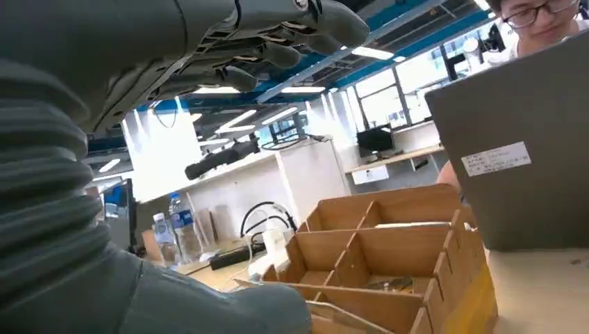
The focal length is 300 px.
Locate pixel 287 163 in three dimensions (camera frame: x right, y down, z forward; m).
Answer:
(-0.028, -0.019, 0.649)

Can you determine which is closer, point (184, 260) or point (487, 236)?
point (487, 236)

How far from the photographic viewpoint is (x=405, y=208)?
1.129ft

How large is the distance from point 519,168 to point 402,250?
0.183 meters

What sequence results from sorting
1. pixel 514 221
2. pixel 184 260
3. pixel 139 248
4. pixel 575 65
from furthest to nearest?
pixel 139 248, pixel 184 260, pixel 514 221, pixel 575 65

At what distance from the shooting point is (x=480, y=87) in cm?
32.8

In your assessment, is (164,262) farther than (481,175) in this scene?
Yes

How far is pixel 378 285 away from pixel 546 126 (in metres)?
0.250

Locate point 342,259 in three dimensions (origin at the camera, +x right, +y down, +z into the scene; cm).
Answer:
(4.2, 9.0, 30.7)

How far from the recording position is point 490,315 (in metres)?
0.281

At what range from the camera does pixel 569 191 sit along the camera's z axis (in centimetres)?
34.3

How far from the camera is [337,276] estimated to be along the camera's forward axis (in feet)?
0.982

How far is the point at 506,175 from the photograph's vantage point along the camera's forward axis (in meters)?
0.363

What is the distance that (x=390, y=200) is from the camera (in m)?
0.354

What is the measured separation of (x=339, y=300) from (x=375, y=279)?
76mm

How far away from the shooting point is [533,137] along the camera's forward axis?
13.02 inches

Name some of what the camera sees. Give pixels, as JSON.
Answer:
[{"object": "box", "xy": [444, 292]}]

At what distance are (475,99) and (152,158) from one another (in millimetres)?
4175
